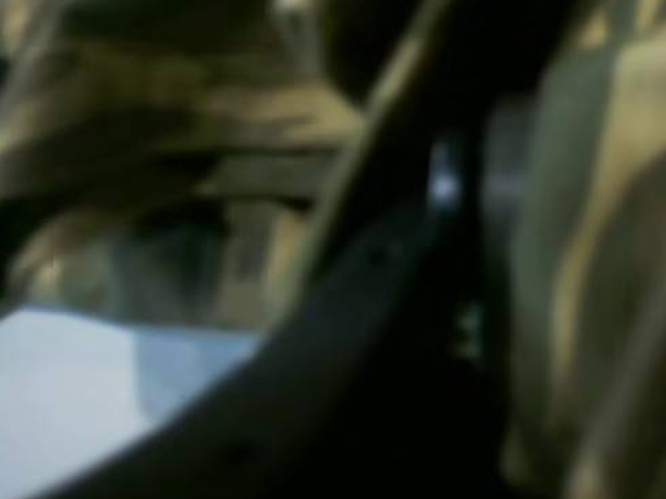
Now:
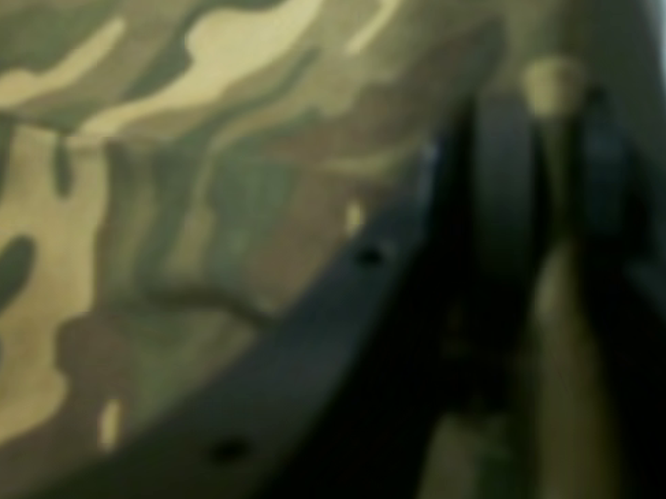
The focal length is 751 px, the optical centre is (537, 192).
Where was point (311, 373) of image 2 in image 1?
on the gripper
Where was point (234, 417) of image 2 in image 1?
on the gripper
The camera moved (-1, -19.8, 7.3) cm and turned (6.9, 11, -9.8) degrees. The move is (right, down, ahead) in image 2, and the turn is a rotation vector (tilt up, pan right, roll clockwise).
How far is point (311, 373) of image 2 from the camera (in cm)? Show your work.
In image 1: it moves with the camera, so can't triangulate
Depth ~ 6.8 cm
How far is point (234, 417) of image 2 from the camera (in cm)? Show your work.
In image 1: it moves with the camera, so can't triangulate
Depth ~ 6.3 cm
